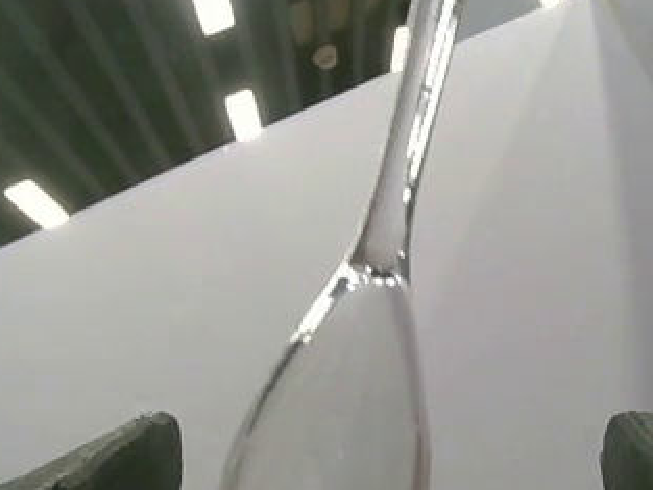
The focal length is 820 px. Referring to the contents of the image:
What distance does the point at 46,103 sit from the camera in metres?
2.92

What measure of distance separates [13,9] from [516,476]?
2.14 metres

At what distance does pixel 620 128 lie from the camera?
918 millimetres

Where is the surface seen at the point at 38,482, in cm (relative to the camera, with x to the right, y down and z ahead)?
(-3.6, 3.0, 10.6)

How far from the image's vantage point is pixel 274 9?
300.8 cm

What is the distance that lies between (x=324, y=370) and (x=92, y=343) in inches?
29.68

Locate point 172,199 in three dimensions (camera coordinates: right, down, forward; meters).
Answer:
(-0.165, -0.048, 0.937)

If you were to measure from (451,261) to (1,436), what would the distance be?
502mm

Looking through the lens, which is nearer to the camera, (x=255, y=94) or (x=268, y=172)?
(x=268, y=172)

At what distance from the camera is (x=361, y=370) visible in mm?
185

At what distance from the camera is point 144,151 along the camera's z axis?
346.7 centimetres

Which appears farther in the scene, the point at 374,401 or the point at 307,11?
the point at 307,11

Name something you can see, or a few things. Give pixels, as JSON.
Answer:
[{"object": "glass", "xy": [326, 474]}]

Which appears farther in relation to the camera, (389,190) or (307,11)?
(307,11)

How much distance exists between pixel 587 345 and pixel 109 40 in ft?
7.43

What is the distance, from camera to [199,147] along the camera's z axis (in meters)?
3.63

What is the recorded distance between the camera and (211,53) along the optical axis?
3068 millimetres

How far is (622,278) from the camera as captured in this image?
871 millimetres
